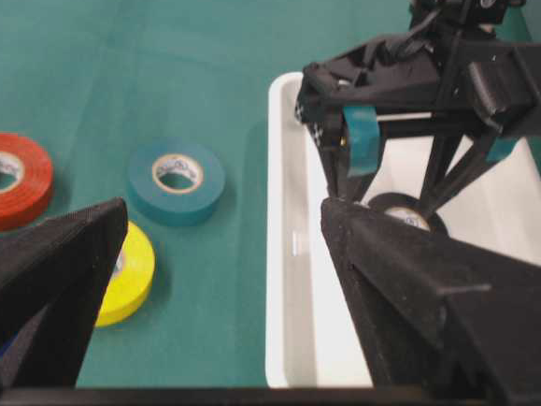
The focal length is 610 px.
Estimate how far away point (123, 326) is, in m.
0.376
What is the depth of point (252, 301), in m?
0.405
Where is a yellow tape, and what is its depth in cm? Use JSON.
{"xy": [128, 288], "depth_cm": 37.3}
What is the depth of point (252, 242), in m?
0.435
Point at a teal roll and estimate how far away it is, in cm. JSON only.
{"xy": [170, 205], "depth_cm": 41.9}
